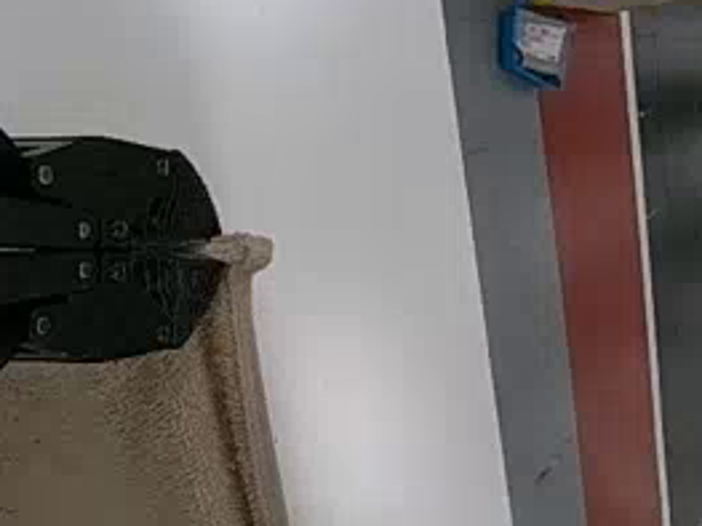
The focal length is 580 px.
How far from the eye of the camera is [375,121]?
42.9 centimetres

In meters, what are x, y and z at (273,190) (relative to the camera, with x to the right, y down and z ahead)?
(-0.048, -0.046, 0.378)

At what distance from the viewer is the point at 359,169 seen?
1.385 feet

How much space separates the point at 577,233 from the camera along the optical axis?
7.557ft

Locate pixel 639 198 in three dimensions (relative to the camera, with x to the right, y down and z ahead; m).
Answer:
(1.436, -0.319, 2.732)

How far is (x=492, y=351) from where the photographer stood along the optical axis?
1902mm

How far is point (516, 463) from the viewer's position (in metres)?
2.01

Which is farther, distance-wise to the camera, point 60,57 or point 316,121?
point 316,121

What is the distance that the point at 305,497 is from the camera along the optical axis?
15.67 inches

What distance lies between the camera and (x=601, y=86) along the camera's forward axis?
2.43m

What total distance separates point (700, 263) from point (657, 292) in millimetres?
766

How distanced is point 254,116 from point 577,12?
234.3cm

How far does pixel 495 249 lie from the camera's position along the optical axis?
1899 mm

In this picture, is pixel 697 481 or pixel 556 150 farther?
pixel 697 481

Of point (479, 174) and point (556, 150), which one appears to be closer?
point (479, 174)

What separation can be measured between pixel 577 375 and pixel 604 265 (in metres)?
0.52

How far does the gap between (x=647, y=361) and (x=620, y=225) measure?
77.5cm

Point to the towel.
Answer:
(249, 423)
